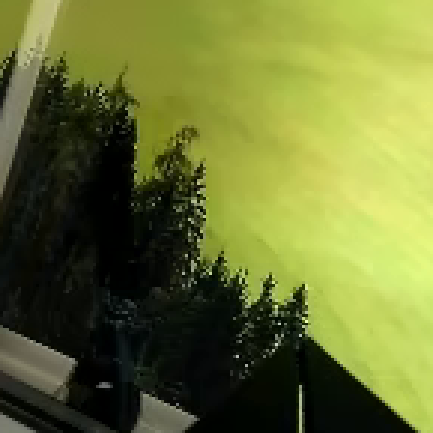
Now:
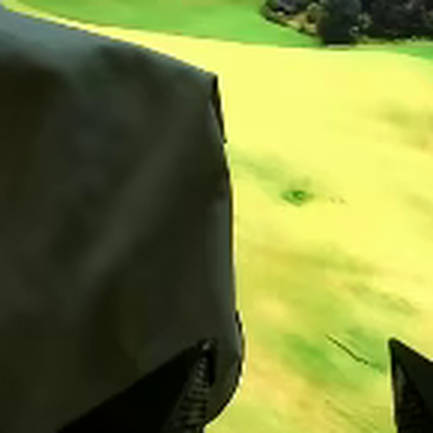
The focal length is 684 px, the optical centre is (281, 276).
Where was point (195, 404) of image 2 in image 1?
on the gripper
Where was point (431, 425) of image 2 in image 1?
on the gripper
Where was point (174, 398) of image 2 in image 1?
on the gripper
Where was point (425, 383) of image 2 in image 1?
on the gripper
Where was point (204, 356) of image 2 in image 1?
on the gripper
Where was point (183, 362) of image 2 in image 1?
on the gripper
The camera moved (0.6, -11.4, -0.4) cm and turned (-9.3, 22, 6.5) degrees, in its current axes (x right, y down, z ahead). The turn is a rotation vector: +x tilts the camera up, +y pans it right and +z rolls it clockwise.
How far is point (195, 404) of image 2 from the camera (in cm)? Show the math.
Same point in image 1: it moves with the camera, so can't triangulate
Depth ~ 14.4 cm
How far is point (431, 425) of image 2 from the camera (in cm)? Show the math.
Same point in image 1: it moves with the camera, so can't triangulate
Depth ~ 12.7 cm
